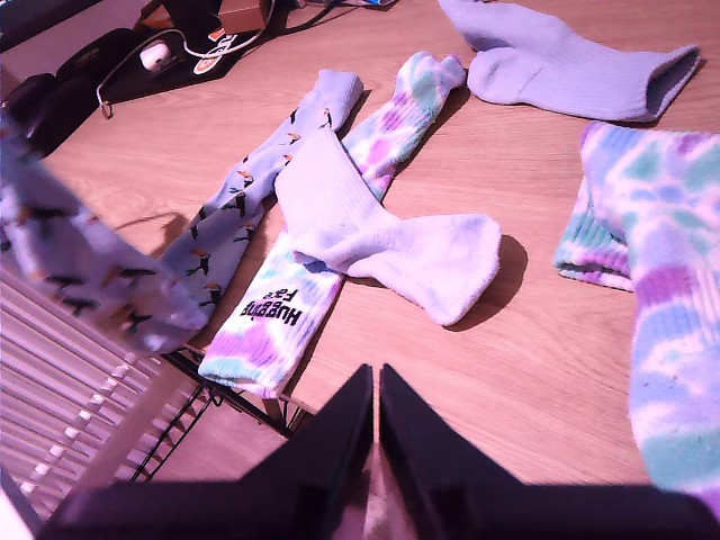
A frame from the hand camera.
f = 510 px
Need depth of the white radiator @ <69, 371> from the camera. 118.1 cm
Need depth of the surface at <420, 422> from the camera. 9.7 cm
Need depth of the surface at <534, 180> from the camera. 32.2 cm
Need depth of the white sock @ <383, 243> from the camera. 30.9 cm
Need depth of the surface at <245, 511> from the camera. 5.3 cm
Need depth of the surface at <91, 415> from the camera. 124.2 cm
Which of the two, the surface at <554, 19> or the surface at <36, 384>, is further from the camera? the surface at <36, 384>
